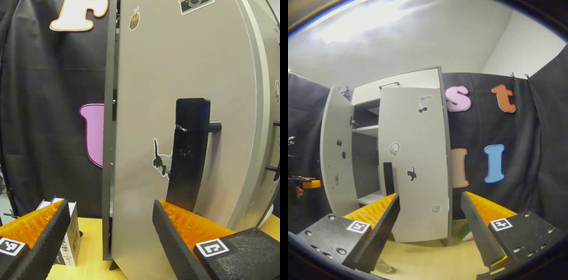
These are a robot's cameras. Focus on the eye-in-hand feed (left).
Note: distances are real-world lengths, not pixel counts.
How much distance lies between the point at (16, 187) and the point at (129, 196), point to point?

592 mm

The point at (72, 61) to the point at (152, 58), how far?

495 mm

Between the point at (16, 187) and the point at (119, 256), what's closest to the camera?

the point at (119, 256)

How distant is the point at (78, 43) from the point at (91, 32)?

70 mm

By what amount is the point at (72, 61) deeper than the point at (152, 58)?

362 mm

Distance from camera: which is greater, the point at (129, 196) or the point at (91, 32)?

the point at (91, 32)

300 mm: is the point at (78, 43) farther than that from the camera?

yes

